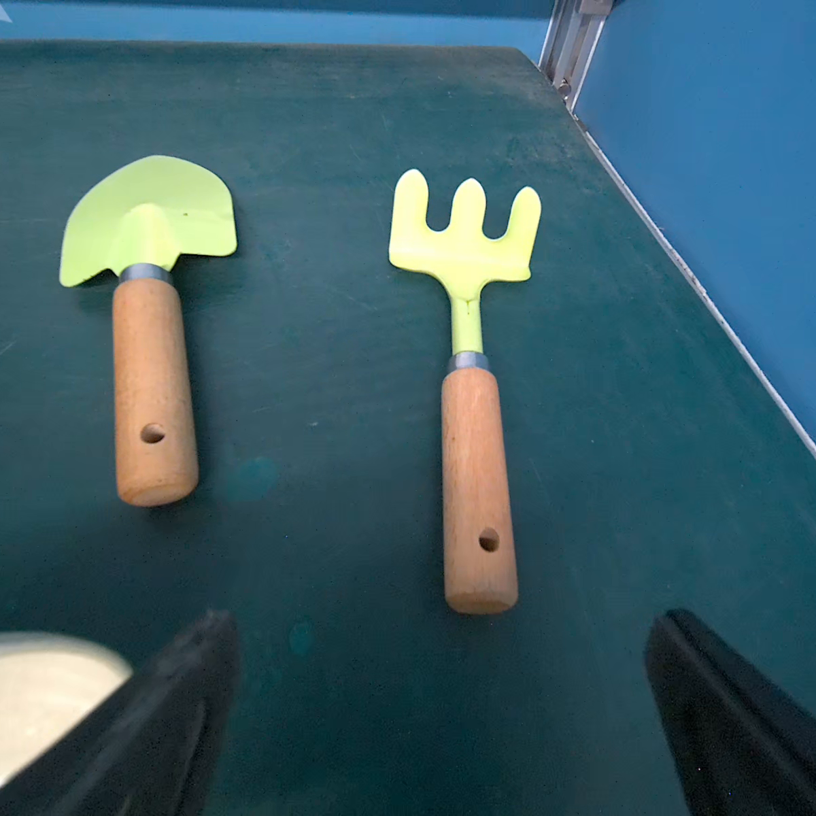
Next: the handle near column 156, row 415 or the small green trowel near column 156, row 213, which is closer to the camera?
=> The handle
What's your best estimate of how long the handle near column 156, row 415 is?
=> Around 86 mm
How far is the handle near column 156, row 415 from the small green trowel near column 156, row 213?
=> Around 111 mm
